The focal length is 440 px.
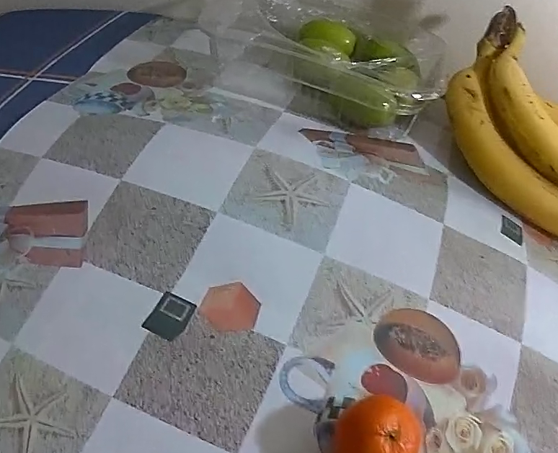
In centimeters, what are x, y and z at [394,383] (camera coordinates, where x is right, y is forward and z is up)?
(6.0, 20.9, -7.6)

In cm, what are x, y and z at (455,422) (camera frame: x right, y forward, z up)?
(9.5, 19.9, -9.3)

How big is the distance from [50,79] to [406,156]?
0.999 feet

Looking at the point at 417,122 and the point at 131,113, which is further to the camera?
the point at 417,122

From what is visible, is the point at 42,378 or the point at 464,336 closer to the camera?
the point at 42,378

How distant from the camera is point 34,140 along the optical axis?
28.4cm

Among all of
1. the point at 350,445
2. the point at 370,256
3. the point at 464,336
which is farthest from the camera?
the point at 370,256

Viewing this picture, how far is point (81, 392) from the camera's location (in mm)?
184

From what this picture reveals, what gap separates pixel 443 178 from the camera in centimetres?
31.1

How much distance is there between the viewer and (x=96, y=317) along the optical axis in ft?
0.69

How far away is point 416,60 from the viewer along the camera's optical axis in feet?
1.15

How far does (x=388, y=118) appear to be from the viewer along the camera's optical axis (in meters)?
0.32

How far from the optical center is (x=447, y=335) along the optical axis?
0.752 feet

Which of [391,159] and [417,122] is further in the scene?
[417,122]

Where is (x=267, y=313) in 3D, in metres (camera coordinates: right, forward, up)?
(-0.006, 0.224, -0.044)

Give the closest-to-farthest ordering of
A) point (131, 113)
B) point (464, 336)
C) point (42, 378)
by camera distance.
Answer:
point (42, 378) → point (464, 336) → point (131, 113)

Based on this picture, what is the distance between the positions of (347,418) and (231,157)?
0.18 meters

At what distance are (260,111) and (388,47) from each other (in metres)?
0.13

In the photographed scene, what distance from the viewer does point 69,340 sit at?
0.657 feet

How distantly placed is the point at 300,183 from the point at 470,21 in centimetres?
24.8

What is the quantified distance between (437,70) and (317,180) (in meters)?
0.15

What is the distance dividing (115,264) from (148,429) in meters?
0.09

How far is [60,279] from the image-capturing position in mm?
222
